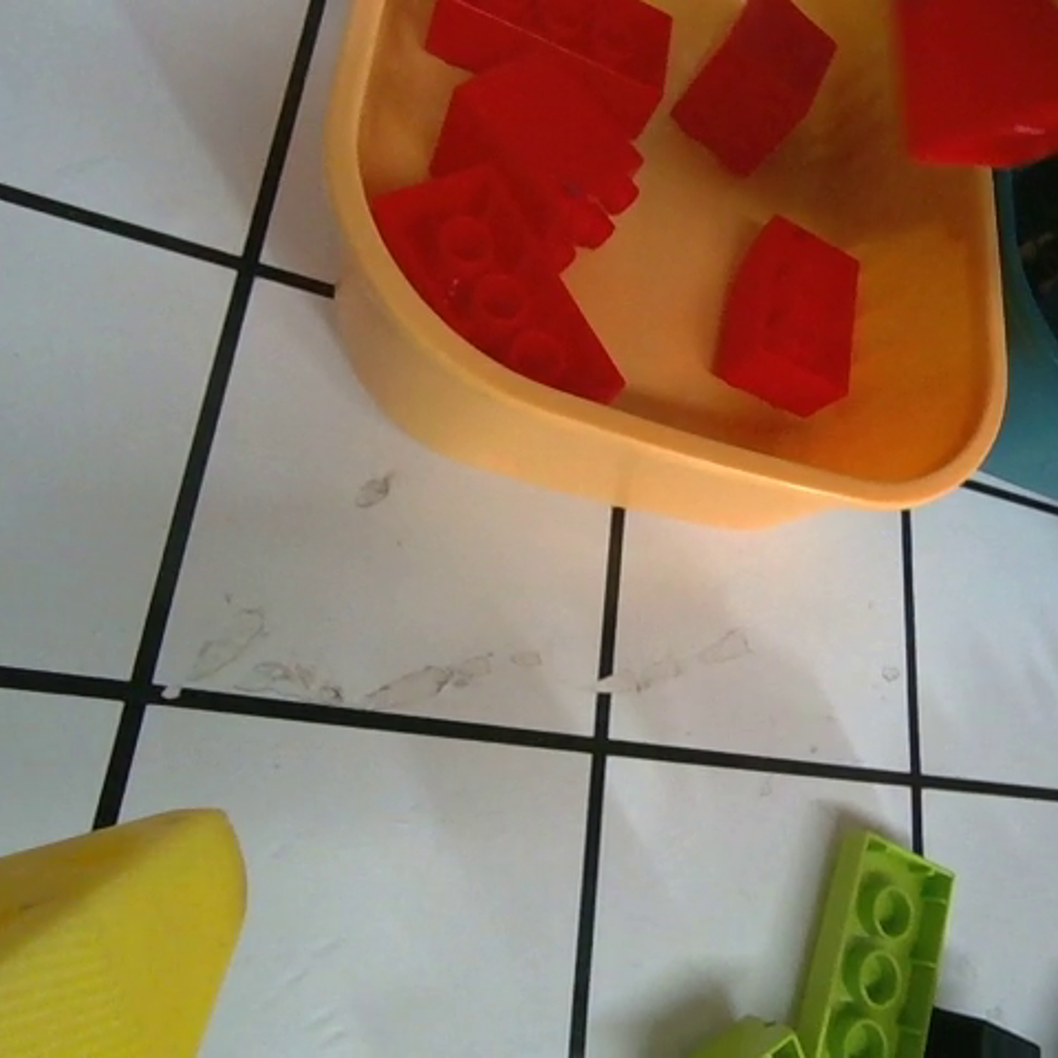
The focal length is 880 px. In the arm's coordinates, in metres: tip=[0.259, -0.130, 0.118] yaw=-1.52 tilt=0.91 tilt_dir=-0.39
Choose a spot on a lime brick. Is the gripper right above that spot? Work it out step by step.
Lime brick: pixel (878, 935)
Spot straight below the gripper: (413, 842)
Gap right in the image ≈ 0.117 m
Gap up in the image ≈ -0.023 m
Image right, in the arm's axes = (cos(yaw), sin(yaw)) = (cos(-1.52), sin(-1.52)) = (0.051, -0.999)
Image up, in the arm's axes = (-sin(yaw), cos(yaw)) = (0.999, 0.051)
Move = gap right × image right + gap up × image up = 0.117 × (0.051, -0.999) + (-0.023) × (0.999, 0.051) = (-0.017, -0.118) m
Goal = tip + move = (0.259, -0.130) + (-0.017, -0.118) = (0.242, -0.248) m
Length of the move = √((-0.017)² + (-0.118)²) = 0.119 m
Lined up (within 0.02 m)? 0.119 ≥ 0.02, so no
